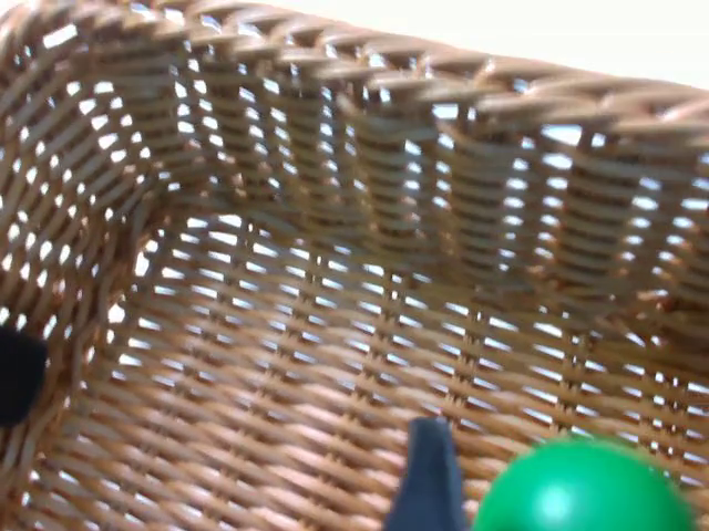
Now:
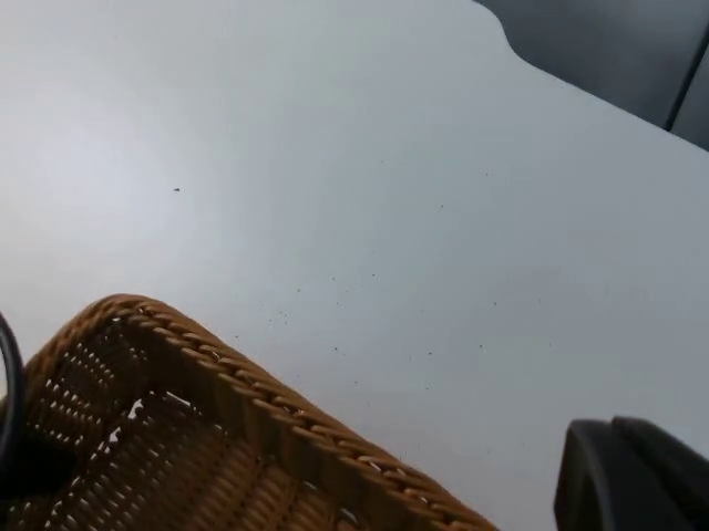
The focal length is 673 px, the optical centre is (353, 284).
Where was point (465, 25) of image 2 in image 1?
out of view
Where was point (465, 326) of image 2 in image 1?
out of view
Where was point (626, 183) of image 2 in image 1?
out of view
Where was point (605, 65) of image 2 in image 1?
out of view
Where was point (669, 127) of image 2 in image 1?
out of view
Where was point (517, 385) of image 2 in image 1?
out of view
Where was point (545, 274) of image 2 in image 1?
out of view
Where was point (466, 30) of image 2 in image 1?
out of view
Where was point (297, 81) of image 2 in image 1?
out of view
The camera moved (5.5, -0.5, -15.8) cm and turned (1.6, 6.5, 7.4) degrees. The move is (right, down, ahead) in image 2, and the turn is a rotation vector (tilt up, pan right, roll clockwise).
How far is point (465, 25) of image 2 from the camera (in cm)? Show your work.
Same point in image 1: out of view, so can't triangulate
Depth ~ 52.4 cm
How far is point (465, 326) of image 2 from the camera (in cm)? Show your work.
Same point in image 1: out of view, so can't triangulate
Depth ~ 41.9 cm
